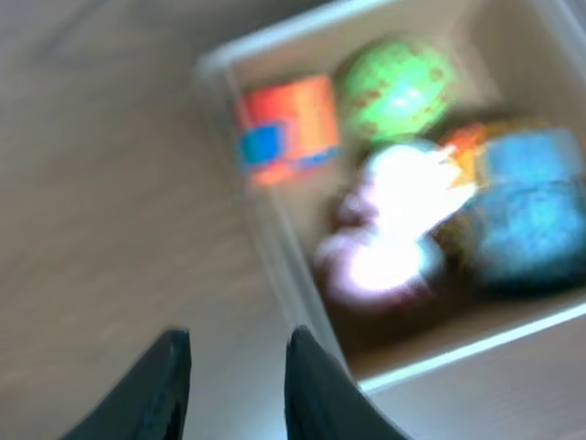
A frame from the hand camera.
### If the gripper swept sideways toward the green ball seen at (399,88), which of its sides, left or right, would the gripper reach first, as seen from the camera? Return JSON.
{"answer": "left"}

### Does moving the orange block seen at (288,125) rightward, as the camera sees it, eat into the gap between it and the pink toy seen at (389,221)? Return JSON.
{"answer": "yes"}

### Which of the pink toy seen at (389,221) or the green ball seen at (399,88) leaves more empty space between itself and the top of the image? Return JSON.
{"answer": "the pink toy"}

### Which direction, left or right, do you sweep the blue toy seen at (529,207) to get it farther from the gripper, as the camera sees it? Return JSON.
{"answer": "right"}

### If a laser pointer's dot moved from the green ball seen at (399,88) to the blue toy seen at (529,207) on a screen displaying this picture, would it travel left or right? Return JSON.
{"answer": "right"}

